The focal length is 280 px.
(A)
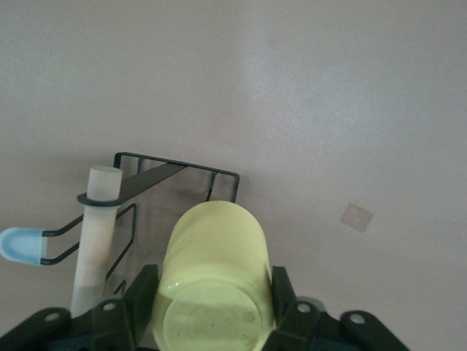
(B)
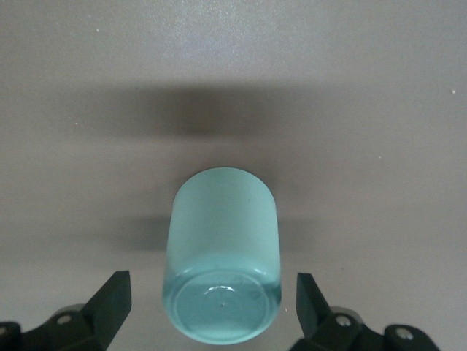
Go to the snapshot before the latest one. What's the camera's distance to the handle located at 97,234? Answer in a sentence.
I'd estimate 12.8 cm.

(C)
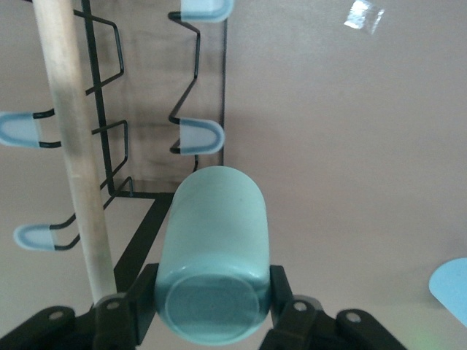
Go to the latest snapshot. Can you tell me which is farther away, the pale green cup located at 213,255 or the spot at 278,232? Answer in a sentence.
The spot at 278,232 lies farther out.

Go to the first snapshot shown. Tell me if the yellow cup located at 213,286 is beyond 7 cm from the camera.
Yes

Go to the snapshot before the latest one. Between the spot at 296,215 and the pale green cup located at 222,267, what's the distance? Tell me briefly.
Somewhere around 9.8 cm.

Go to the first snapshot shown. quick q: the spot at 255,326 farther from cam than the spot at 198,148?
No

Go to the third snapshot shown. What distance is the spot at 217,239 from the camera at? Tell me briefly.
13.6 cm.

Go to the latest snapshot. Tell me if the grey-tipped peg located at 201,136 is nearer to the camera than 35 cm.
Yes

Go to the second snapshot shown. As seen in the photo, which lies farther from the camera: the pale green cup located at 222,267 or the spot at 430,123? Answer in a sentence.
It's the spot at 430,123.

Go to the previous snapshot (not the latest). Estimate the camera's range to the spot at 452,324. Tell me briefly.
24.9 cm or so.

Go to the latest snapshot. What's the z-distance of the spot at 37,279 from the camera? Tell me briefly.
Somewhere near 38.6 cm.

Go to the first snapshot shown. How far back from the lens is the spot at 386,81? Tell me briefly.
Close to 28.3 cm.

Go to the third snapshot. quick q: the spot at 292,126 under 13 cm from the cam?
No

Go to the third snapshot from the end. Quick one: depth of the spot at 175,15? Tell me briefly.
About 28.1 cm.

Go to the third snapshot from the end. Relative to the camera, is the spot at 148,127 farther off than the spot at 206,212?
Yes

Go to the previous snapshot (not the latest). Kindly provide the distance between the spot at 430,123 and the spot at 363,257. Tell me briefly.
Straight line: 10.9 cm.

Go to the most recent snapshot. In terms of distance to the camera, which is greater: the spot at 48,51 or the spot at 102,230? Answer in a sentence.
The spot at 102,230, it's more distant.

